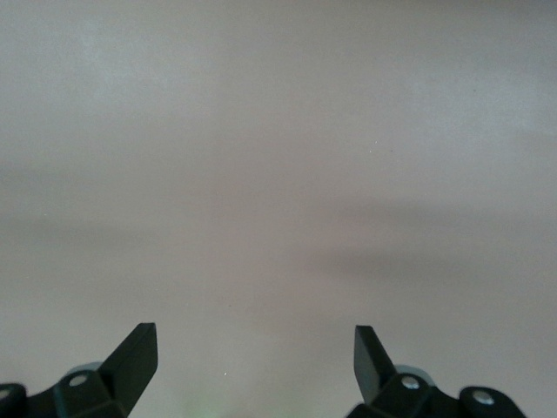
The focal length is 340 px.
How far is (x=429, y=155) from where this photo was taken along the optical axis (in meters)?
0.524

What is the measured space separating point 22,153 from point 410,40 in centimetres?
60.7

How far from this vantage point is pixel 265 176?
0.528 metres

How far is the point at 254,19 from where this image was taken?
474mm

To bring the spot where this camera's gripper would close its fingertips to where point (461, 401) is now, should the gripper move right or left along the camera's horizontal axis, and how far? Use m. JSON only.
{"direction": "right", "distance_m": 0.064}

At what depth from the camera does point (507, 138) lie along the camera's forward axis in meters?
0.519

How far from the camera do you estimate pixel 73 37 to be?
47.4cm

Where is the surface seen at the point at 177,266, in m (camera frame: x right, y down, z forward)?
(-0.173, 0.093, 0.561)

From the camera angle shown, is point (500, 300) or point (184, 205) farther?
point (500, 300)

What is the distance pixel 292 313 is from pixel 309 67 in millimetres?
400

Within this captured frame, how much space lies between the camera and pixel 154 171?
52.3 cm

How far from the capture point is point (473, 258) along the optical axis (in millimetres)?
563

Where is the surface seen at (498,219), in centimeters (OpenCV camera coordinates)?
(35.7, 1.6, 54.9)

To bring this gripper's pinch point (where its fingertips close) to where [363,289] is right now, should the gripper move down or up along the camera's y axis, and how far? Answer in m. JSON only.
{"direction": "down", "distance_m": 0.075}

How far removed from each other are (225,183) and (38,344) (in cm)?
44.6

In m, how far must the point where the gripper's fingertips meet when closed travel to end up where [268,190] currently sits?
0.380

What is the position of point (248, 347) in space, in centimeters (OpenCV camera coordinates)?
(-5.7, 24.4, 59.9)

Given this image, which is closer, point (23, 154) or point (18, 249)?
point (23, 154)

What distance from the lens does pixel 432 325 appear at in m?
0.587

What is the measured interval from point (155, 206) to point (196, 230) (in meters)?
0.074

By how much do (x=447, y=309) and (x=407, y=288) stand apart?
0.083 m

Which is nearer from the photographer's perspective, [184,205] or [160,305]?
[184,205]

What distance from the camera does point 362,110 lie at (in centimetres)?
50.6

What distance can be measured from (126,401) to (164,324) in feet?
1.650

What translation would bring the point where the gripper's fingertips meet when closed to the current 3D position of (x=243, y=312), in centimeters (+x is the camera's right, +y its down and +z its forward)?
(-5.4, 11.7, 41.9)
